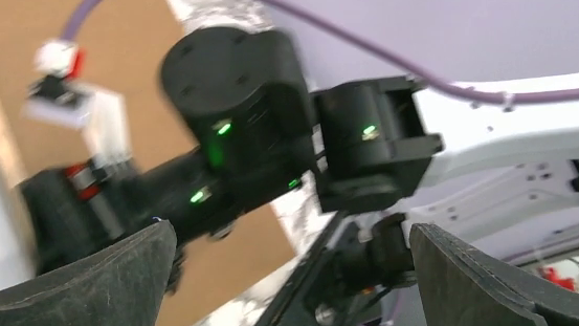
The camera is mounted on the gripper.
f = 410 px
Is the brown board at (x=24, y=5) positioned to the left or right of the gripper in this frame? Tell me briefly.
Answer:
For the brown board, it's left.
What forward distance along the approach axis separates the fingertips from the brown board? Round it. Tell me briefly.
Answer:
That'd be 31 centimetres.
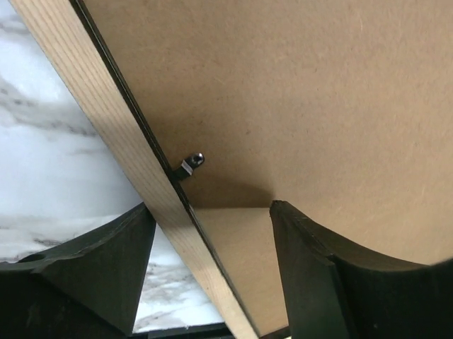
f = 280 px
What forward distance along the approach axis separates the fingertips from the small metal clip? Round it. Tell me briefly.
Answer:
That'd be 1 centimetre.
